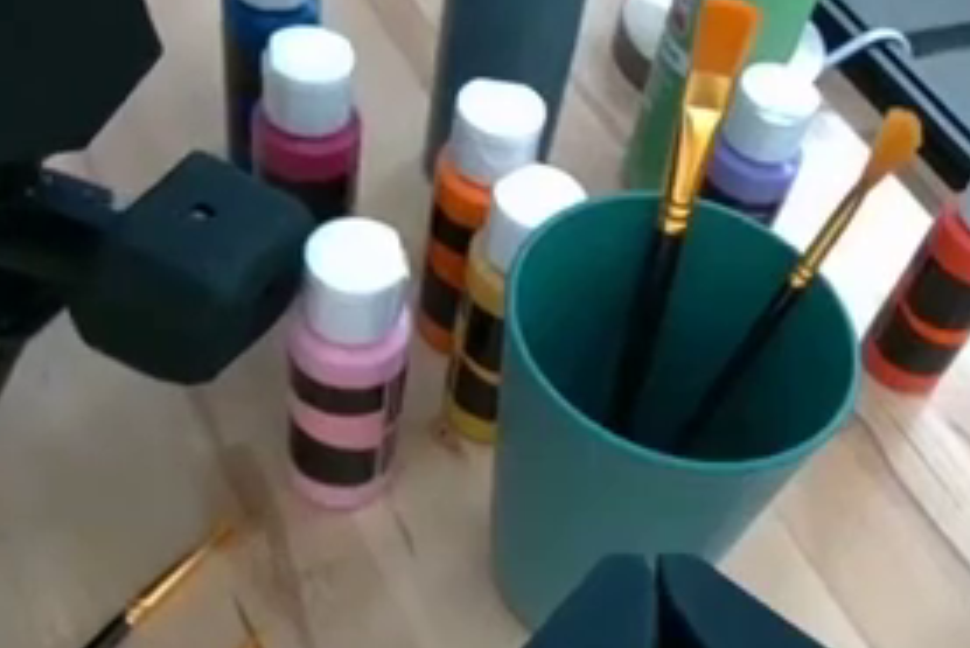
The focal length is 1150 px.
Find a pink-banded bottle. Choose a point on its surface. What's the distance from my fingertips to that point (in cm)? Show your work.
Where the fingertips would meet: at (678, 611), depth ~ 10.9 cm
Pink-banded bottle: at (351, 320), depth ~ 29.2 cm
Forward = object depth - fingertip depth = 29.2 - 10.9 = 18.3 cm
Right of the fingertips ~ -6.6 cm
Down from the fingertips ~ -4.3 cm
Total distance = sqrt(forward**2 + right**2 + down**2) = sqrt(18.3**2 + (-6.6)**2 + (-4.3)**2) = 19.9 cm
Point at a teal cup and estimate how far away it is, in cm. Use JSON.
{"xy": [593, 499], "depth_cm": 26.9}
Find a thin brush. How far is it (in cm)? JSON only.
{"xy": [898, 141], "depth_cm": 26.9}
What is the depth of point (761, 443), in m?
0.304
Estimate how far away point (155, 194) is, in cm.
28.7
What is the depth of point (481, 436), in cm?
38.2
